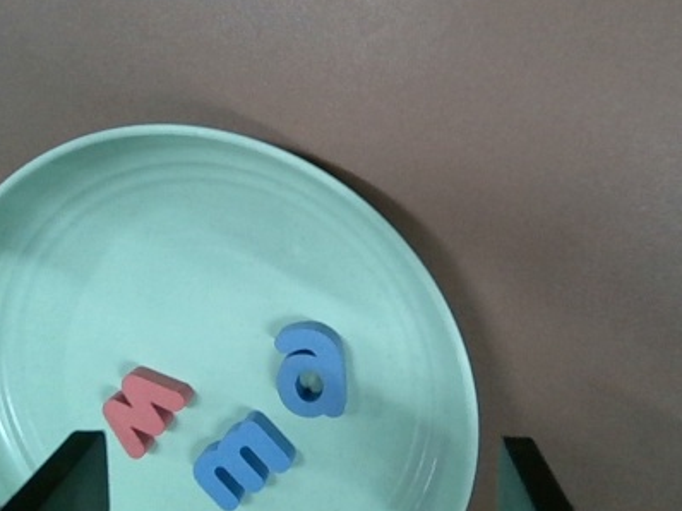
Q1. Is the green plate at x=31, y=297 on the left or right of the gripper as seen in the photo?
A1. left

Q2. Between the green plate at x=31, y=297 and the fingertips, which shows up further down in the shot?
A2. the fingertips

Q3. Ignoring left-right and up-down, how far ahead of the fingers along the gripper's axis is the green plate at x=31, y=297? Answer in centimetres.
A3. 9.2 centimetres

